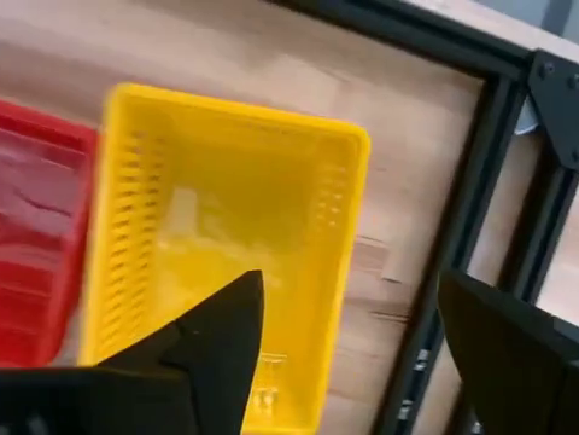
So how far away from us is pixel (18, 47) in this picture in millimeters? Roughly 230 mm.
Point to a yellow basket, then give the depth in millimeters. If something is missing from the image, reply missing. (226, 206), 241 mm
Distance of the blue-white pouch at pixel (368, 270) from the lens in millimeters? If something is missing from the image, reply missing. missing
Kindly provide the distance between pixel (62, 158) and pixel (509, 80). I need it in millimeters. Close to 275 mm.
